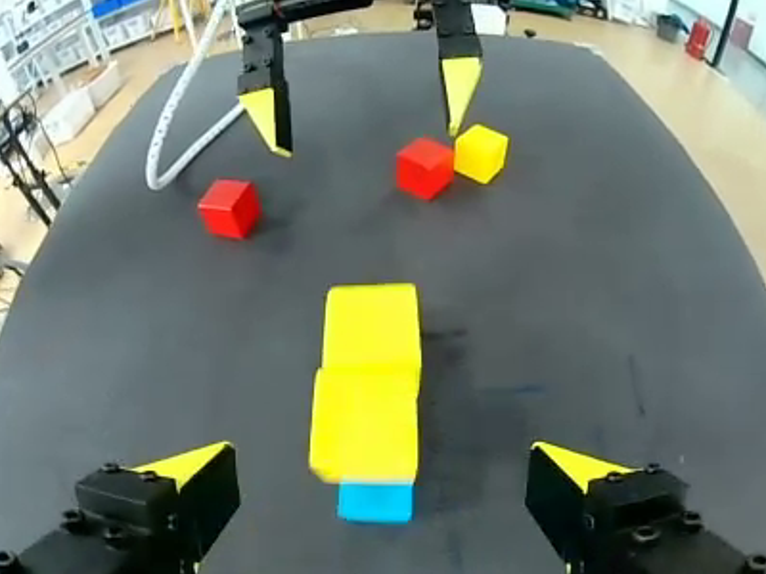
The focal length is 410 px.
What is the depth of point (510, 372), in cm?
21.2
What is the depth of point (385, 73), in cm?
40.5
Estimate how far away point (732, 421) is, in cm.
18.2
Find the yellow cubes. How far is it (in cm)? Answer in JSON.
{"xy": [368, 375], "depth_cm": 11.9}
